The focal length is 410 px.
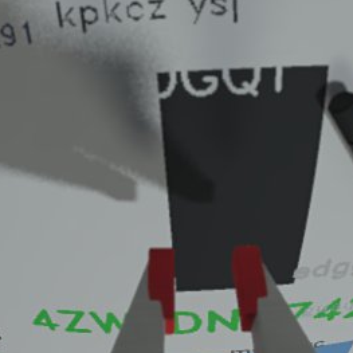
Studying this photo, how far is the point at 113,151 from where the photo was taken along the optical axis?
112 mm

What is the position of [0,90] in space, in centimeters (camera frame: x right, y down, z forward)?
(-4.7, -2.2, 10.1)

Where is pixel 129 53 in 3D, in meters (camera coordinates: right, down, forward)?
(-0.011, -0.030, 0.096)

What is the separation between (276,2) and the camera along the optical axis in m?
0.088

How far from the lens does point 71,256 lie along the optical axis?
139 millimetres

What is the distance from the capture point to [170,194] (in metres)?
0.121

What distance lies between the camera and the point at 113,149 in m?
0.112

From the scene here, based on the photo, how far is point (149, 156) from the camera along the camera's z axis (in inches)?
4.47

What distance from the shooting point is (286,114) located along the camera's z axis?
10.6 centimetres

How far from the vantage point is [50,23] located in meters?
0.091

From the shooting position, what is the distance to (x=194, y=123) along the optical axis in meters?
0.107
